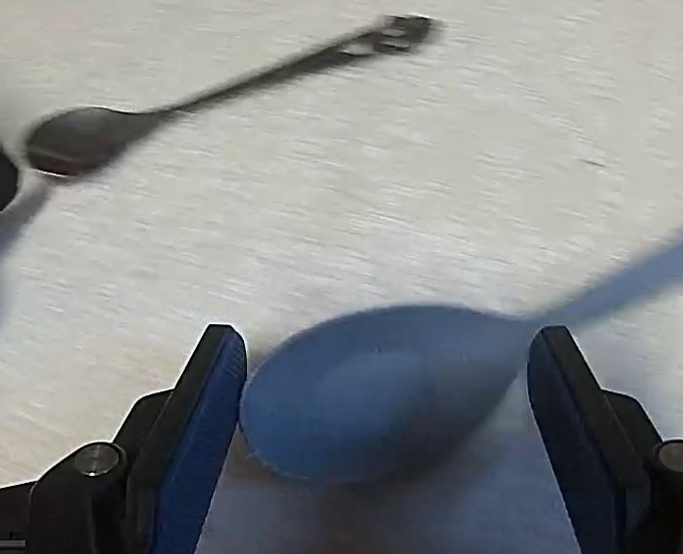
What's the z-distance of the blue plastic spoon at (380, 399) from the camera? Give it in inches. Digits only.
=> 5.0
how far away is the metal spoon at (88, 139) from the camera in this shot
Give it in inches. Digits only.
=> 7.0
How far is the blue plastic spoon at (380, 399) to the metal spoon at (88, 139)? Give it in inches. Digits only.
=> 4.7
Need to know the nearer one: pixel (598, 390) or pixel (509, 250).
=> pixel (598, 390)
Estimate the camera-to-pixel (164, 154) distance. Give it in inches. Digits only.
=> 7.0
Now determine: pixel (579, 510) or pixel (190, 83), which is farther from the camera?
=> pixel (190, 83)
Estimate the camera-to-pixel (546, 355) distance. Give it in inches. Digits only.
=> 4.1
